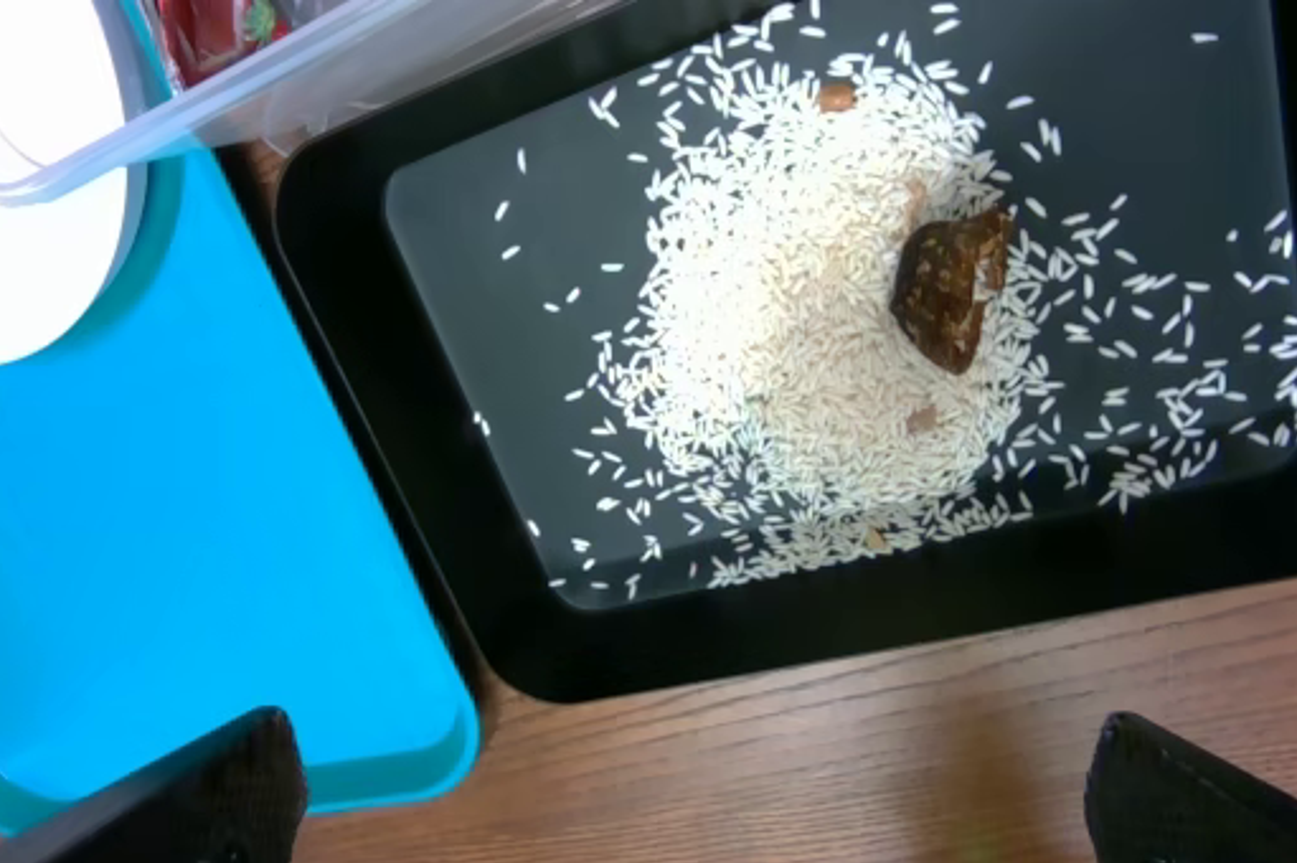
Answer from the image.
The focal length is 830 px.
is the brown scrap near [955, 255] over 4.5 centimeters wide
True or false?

false

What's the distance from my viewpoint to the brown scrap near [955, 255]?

about 21.3 centimeters

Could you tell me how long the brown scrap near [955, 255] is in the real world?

about 3.7 centimeters

